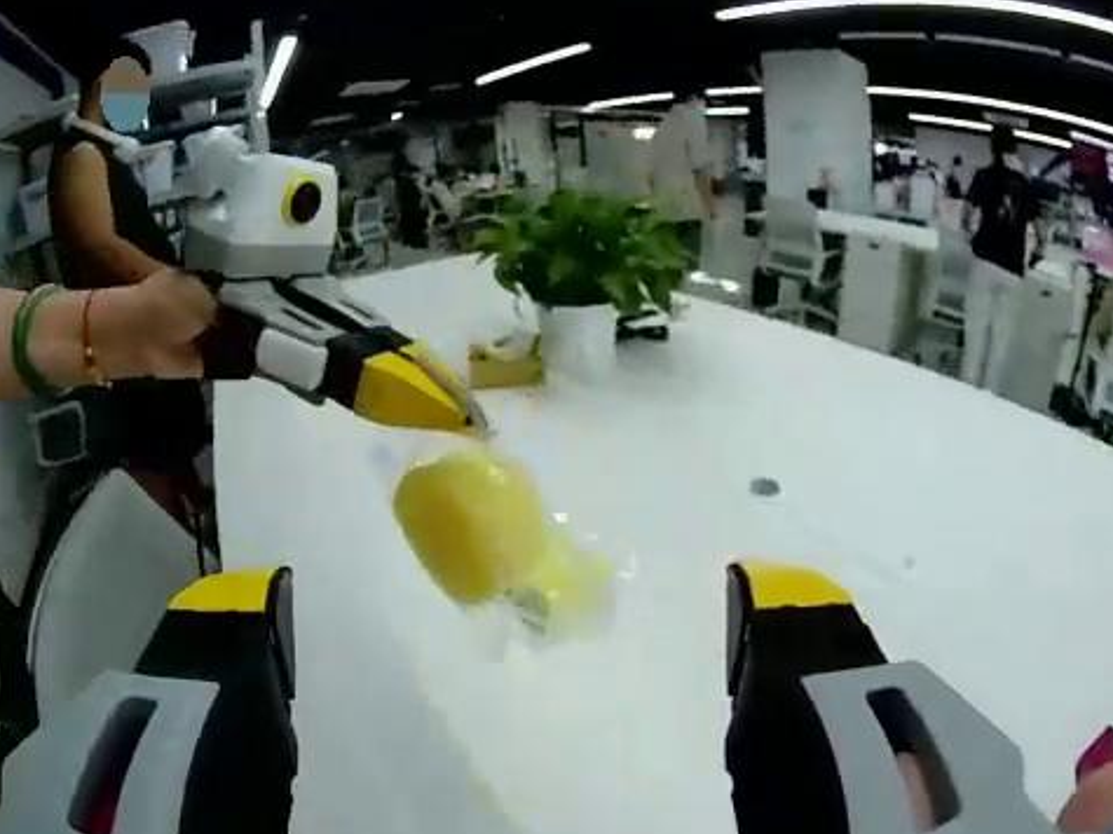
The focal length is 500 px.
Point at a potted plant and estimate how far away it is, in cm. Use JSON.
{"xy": [579, 270], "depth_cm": 78.9}
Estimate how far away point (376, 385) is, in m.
0.204
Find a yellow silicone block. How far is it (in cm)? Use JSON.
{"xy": [467, 521], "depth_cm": 21.0}
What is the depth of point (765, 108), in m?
4.676
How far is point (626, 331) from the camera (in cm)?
104.7
